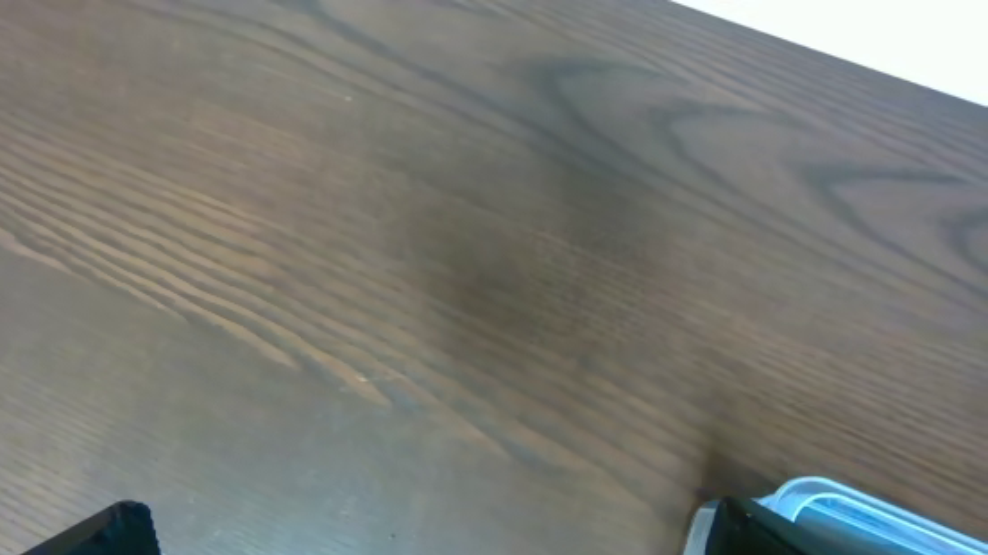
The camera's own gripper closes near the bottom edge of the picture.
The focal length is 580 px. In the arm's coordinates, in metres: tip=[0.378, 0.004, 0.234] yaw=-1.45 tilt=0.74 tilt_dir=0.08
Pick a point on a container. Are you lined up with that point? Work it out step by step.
Container: pixel (870, 520)
Spot straight below the gripper: (400, 502)
Gap right in the picture: about 0.267 m
Gap up in the picture: about -0.008 m
Picture right, in the arm's axes = (cos(yaw), sin(yaw)) = (cos(-1.45), sin(-1.45)) = (0.121, -0.993)
Picture up, in the arm's axes = (-sin(yaw), cos(yaw)) = (0.993, 0.121)
Move = gap right * picture right + gap up * picture up = 0.267 * (0.121, -0.993) + (-0.008) * (0.993, 0.121) = (0.024, -0.266) m
Goal = tip + move = (0.378, 0.004) + (0.024, -0.266) = (0.402, -0.262) m
Length of the move = sqrt(0.024^2 + (-0.266)^2) = 0.267 m
Lined up (within 0.02 m)? 0.267 >= 0.02, so no
